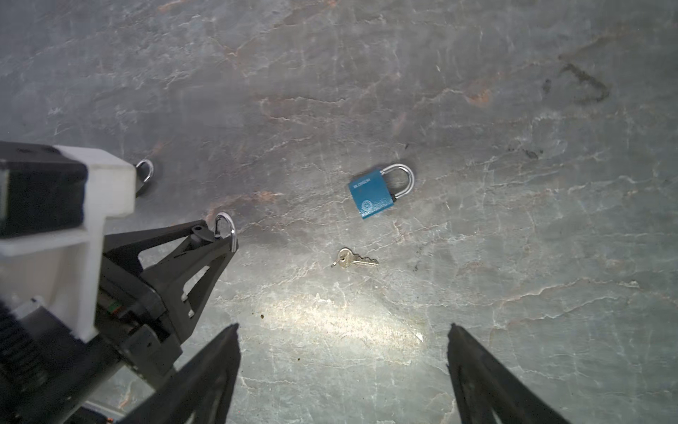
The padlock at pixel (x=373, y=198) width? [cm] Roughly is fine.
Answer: Around 4 centimeters
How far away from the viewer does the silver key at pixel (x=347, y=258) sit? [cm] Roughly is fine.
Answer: Around 25 centimeters
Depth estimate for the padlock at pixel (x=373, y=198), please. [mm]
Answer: Around 232 millimeters
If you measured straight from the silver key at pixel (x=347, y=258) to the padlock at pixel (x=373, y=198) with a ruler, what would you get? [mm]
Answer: Around 68 millimeters
